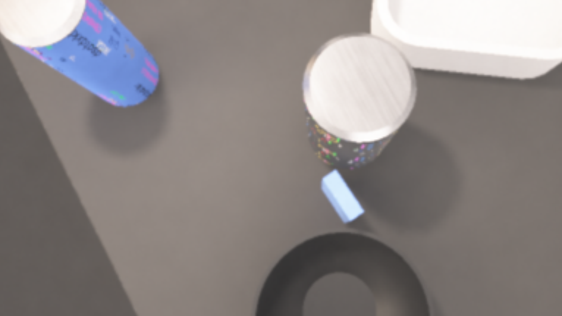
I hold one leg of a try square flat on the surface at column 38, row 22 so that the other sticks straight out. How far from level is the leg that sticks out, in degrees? 90 deg.
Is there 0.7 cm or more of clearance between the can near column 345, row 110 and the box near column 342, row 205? Yes.
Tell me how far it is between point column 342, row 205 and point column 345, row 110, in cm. 7.2 cm.
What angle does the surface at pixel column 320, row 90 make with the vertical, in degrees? 90 deg.
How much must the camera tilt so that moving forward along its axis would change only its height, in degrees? 10 deg.
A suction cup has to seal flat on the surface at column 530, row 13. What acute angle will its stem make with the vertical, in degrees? 0 deg.
